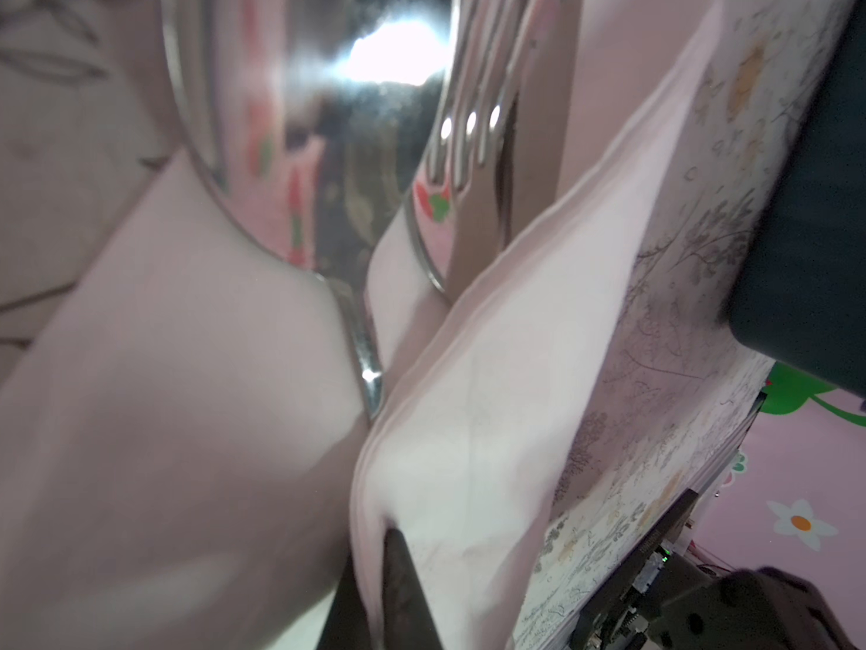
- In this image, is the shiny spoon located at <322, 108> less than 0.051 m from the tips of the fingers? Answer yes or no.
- no
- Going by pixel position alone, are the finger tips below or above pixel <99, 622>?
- above
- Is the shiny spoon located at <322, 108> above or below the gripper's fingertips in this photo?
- above
